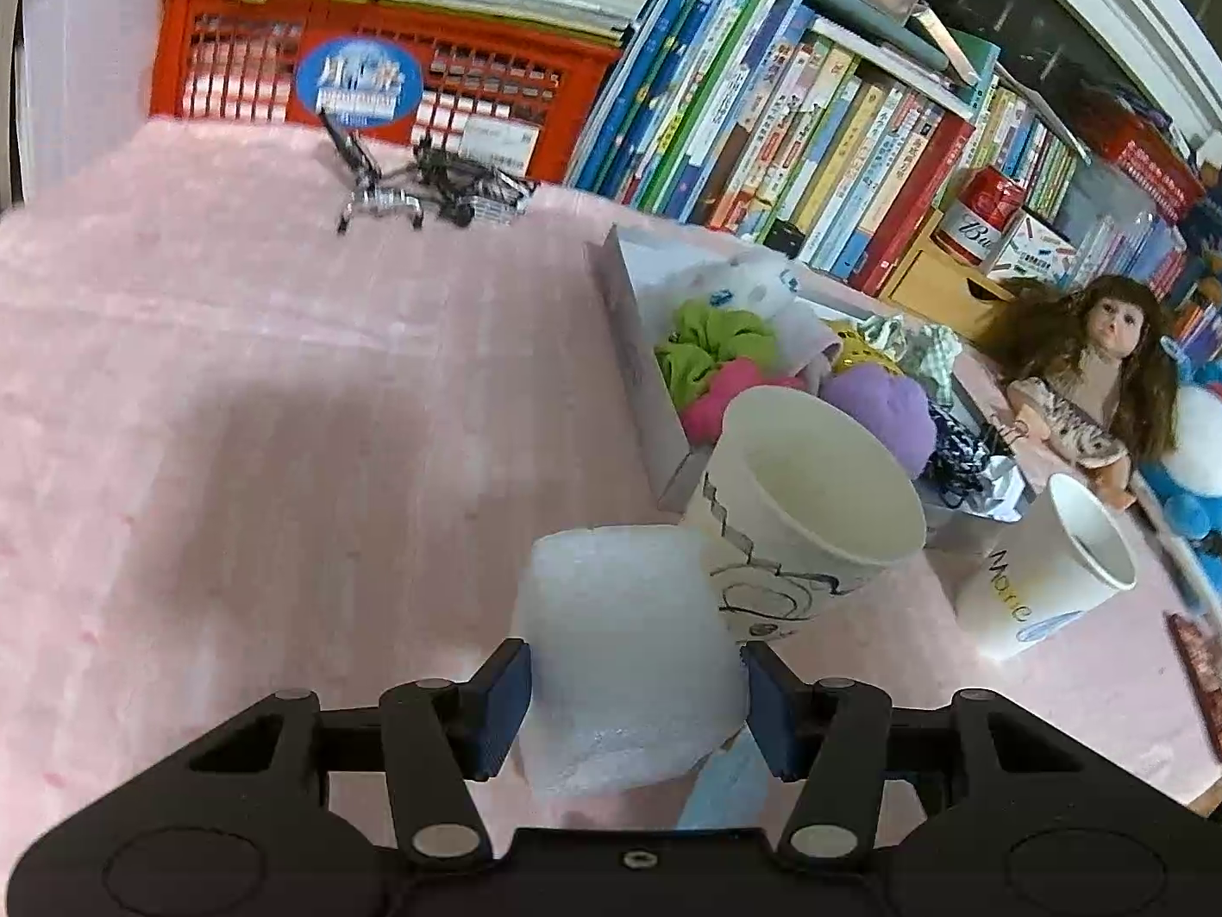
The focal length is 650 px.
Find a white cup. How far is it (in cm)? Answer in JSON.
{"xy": [804, 541], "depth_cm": 17.1}
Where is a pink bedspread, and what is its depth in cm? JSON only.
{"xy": [253, 451], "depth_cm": 21.3}
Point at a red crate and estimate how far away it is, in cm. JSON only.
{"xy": [228, 58], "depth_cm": 33.7}
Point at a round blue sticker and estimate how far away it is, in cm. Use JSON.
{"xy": [363, 81], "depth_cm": 38.7}
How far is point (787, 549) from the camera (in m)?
0.175
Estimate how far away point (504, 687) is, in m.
0.116
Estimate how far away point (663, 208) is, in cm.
56.5
